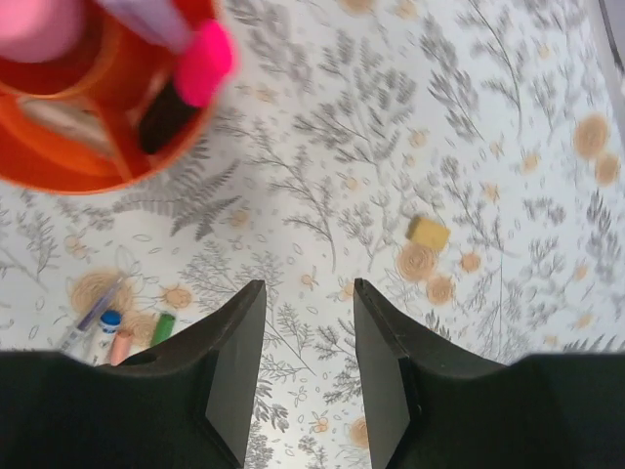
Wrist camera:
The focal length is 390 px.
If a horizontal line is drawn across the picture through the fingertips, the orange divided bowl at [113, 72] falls above it.
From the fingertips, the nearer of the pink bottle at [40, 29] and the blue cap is the pink bottle.
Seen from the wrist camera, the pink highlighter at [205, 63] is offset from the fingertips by 2in left.
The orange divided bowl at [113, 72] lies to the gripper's left.
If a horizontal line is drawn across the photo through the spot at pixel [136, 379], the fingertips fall above it.
